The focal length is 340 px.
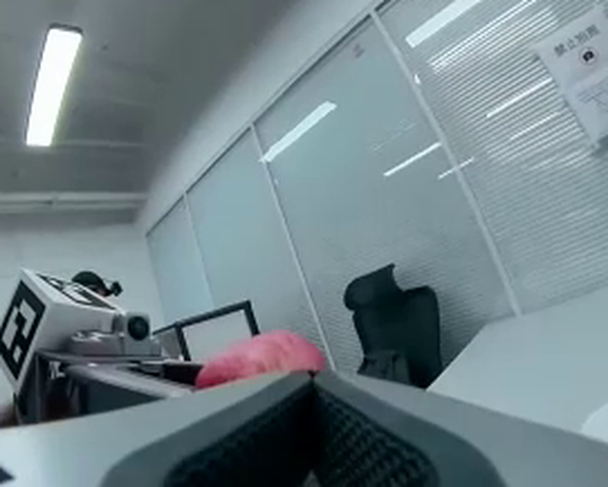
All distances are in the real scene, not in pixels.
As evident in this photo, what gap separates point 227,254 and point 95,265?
1.887 metres

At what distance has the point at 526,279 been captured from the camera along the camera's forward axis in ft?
4.041

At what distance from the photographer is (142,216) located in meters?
3.795

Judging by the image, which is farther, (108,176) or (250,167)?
(108,176)

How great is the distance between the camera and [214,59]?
2.541 meters

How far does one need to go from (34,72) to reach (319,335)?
10.679 feet

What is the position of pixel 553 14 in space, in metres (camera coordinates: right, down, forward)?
(0.999, -0.908, 0.982)

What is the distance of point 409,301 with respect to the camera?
1.480 m

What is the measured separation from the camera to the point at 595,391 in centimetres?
50.5

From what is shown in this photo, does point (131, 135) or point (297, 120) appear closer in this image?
point (297, 120)

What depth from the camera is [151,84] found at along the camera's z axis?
10.053ft

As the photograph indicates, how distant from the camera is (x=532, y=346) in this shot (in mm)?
883

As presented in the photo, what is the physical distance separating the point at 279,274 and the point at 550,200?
64.53 inches

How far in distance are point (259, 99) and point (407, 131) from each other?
3.834 ft

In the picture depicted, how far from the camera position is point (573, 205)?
107.4 cm

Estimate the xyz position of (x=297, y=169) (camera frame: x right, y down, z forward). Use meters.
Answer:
(-0.044, -0.456, 2.052)

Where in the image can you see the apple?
(261, 357)

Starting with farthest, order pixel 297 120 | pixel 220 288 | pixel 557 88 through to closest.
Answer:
pixel 220 288, pixel 297 120, pixel 557 88
